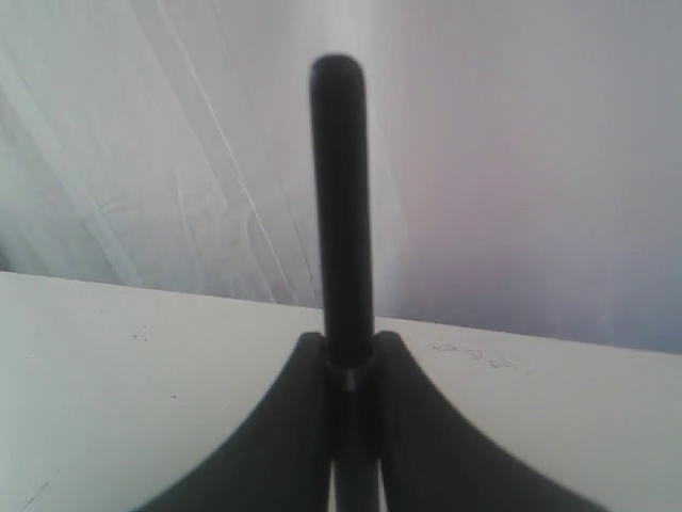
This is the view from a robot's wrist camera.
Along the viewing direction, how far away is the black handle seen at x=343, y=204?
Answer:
90 millimetres.
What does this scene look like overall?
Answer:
A long, dark, rod-like object with a rounded end points up through the middle of the view, with dark gripper-like parts at the bottom. Behind it is a pale flat surface with a few small marks, and beyond that hangs a whitish, sheet-like backdrop with creases.
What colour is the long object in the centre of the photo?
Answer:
It is black.
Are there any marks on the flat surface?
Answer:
Yes, a few small ones.
